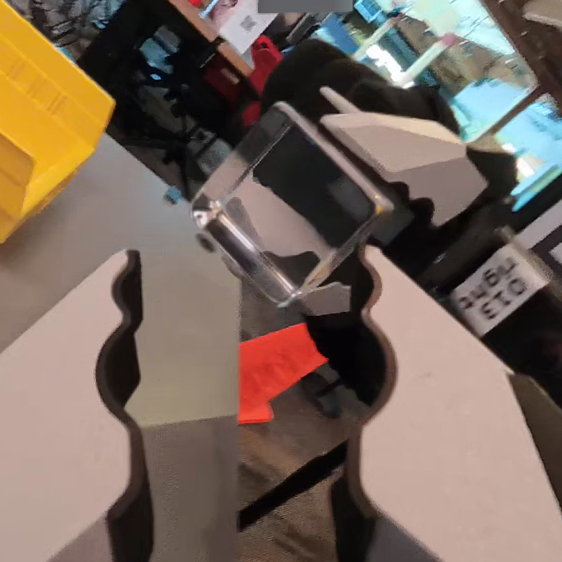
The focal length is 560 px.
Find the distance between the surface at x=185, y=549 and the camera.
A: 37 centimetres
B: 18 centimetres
A
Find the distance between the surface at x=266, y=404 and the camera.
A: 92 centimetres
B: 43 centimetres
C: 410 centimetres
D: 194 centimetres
D
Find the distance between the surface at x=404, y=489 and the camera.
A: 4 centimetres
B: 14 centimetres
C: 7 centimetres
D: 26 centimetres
C
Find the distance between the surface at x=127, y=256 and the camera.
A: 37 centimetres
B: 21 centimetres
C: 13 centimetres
C
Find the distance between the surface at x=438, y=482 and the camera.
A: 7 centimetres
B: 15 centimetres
A
